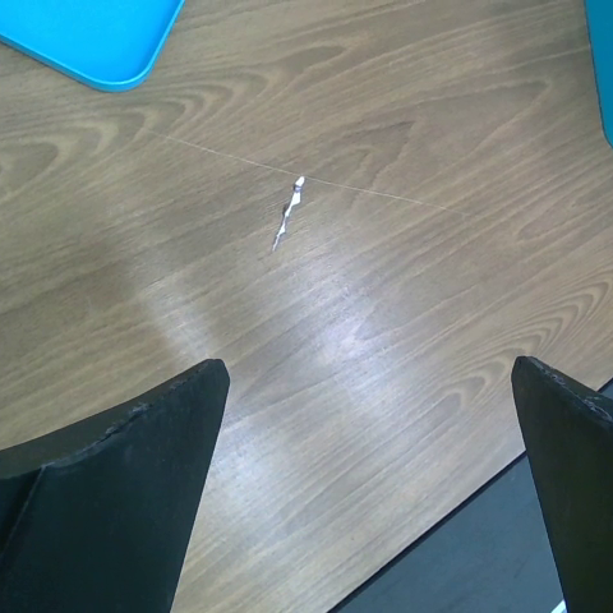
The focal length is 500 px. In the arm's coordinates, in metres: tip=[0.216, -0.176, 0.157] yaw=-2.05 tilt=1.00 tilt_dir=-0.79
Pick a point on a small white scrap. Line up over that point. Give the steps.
Small white scrap: pixel (287, 210)
Spot straight below the gripper: (255, 354)
Offset right in the image: about 0.018 m
Offset up in the image: about 0.085 m
Image right, in the arm's axes = (cos(yaw), sin(yaw)) = (cos(-2.05), sin(-2.05)) = (-0.461, -0.887)
Image up, in the arm's axes = (-sin(yaw), cos(yaw)) = (0.887, -0.461)
Move = offset right * image right + offset up * image up = 0.018 * (-0.461, -0.887) + 0.085 * (0.887, -0.461) = (0.067, -0.055) m
New position = tip + move = (0.216, -0.176) + (0.067, -0.055) = (0.283, -0.231) m
Length of the move = sqrt(0.067^2 + (-0.055)^2) = 0.087 m
Lined up before moving (within 0.02 m)? 0.087 >= 0.02, so no
